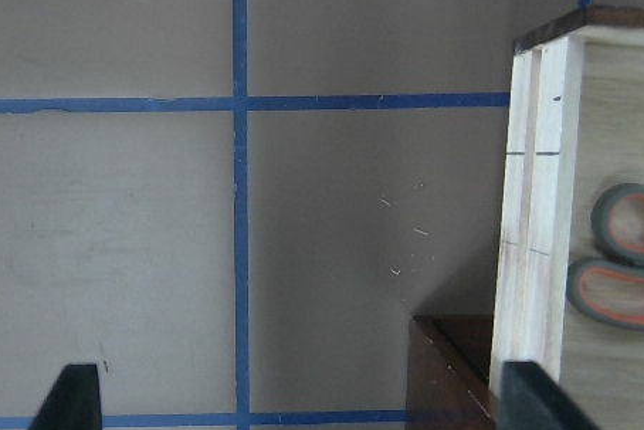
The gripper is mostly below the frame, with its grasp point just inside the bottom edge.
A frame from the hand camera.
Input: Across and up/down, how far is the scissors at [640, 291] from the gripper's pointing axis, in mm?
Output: It's 230 mm to the right and 32 mm down in the gripper's frame.
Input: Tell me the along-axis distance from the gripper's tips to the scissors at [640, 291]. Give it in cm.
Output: Approx. 23.9 cm.
